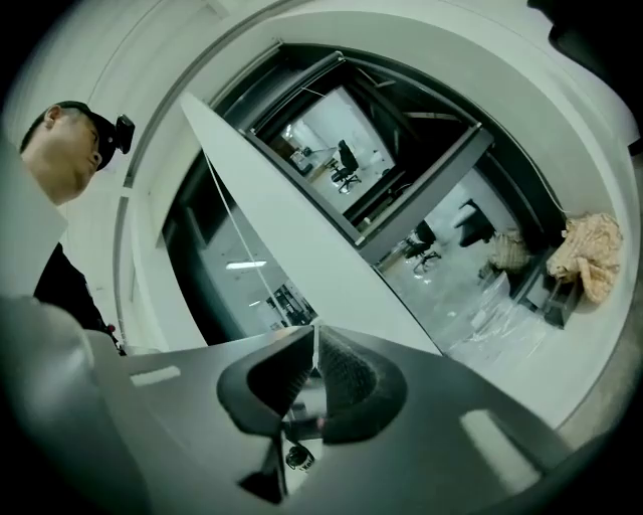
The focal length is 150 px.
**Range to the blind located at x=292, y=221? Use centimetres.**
About 20.5 centimetres.

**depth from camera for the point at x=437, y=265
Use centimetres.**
It's about 241.3 centimetres away.

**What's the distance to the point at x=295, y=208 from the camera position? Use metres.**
Roughly 0.203 metres from the viewpoint.

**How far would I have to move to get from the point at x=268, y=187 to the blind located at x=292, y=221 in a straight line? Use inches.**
It's about 2.9 inches.

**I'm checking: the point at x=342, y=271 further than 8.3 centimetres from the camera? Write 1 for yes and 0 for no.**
1

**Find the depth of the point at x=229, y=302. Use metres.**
0.880 metres.

